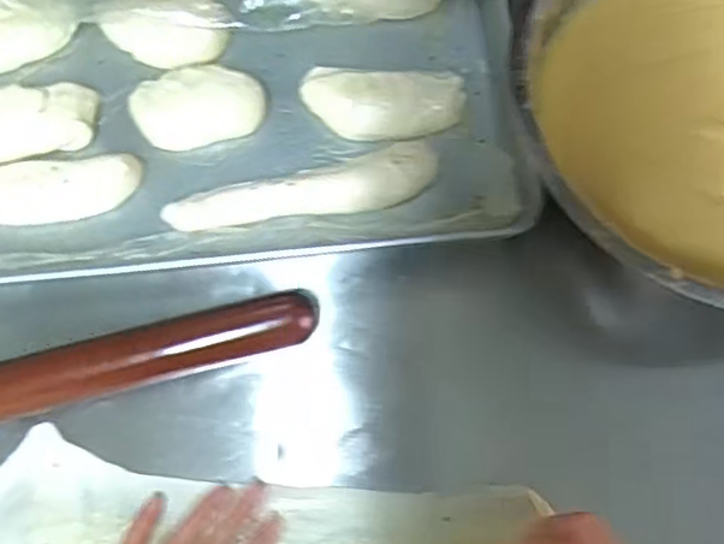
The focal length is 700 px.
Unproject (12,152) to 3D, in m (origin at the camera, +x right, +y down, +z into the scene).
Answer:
(-0.271, -0.093, 0.540)

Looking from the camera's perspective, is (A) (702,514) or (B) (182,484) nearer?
(B) (182,484)

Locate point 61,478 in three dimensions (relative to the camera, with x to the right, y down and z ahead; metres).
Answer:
(-0.205, 0.141, 0.474)

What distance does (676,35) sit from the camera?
0.532 meters

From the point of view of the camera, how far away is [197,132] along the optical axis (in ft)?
1.786

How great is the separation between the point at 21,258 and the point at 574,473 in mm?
532

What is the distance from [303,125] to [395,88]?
0.260 feet

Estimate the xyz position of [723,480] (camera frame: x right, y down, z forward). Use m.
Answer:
(0.283, 0.163, 0.545)

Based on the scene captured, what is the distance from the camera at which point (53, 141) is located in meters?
0.544

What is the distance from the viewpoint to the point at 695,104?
52.6 centimetres

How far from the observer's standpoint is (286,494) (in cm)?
47.1

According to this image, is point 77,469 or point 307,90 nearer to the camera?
point 77,469

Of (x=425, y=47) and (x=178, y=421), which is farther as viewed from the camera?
(x=425, y=47)

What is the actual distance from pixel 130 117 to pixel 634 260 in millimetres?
394

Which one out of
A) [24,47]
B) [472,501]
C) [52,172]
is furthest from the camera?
[24,47]

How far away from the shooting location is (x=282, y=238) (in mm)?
525

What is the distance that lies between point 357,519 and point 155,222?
26.4cm

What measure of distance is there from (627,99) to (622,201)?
0.085 m

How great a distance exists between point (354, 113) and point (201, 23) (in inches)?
5.67

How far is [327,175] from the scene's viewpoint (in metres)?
0.520

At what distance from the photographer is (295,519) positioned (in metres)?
0.467

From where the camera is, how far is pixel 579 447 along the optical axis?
2.235ft

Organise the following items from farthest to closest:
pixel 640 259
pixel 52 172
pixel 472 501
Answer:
pixel 52 172
pixel 472 501
pixel 640 259
